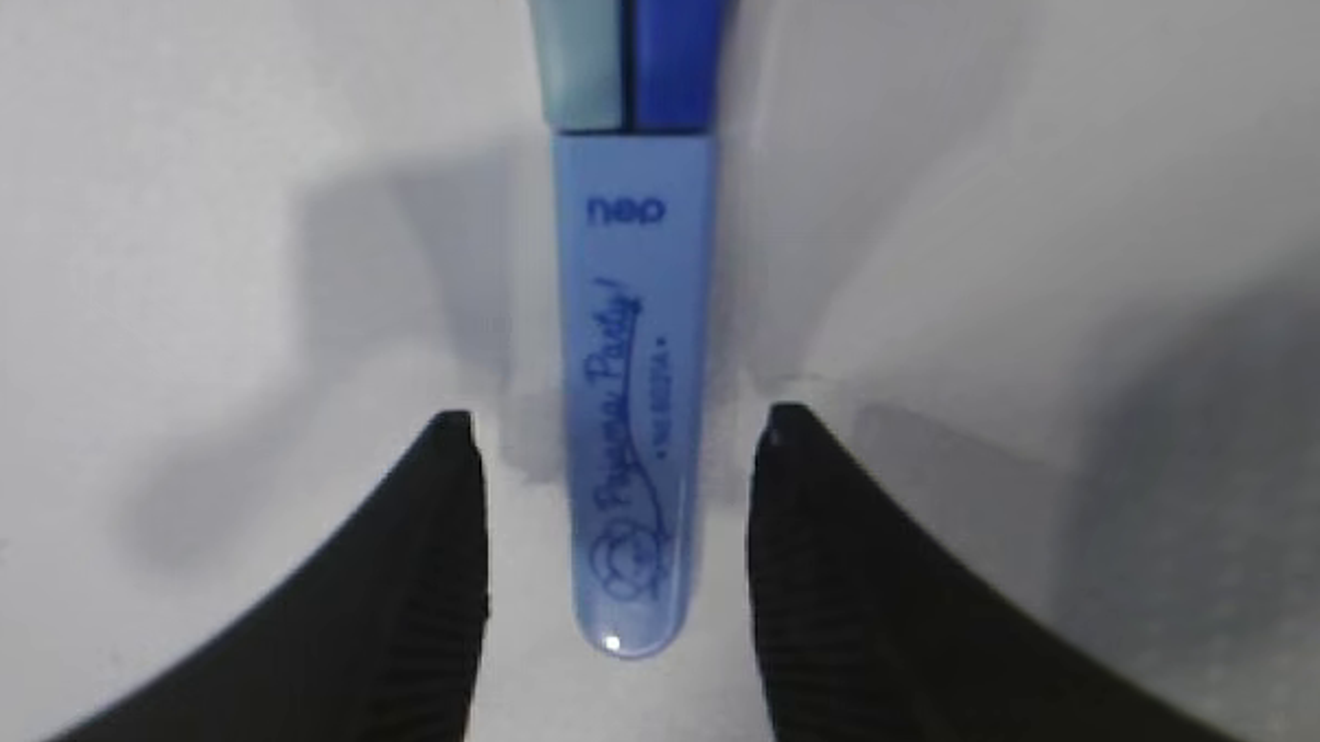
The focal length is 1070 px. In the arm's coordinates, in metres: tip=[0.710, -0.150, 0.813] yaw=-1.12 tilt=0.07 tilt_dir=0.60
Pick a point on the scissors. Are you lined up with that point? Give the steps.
Scissors: pixel (631, 167)
Where the gripper would land: (613, 411)
Error right in the image ≈ 0.002 m
Error up in the image ≈ 0.030 m
Image right, in the arm's axes = (cos(yaw), sin(yaw)) = (cos(-1.12), sin(-1.12)) = (0.436, -0.900)
Image up, in the arm's axes = (-sin(yaw), cos(yaw)) = (0.900, 0.436)
Move = error right · image right + error up · image up = 0.002 · (0.436, -0.900) + 0.030 · (0.900, 0.436) = (0.028, 0.011) m
Target = tip + move = (0.710, -0.150) + (0.028, 0.011) = (0.738, -0.139) m
Length of the move = √(0.028² + 0.011²) = 0.030 m
Lined up (within 0.02 m)? 0.030 ≥ 0.02, so no
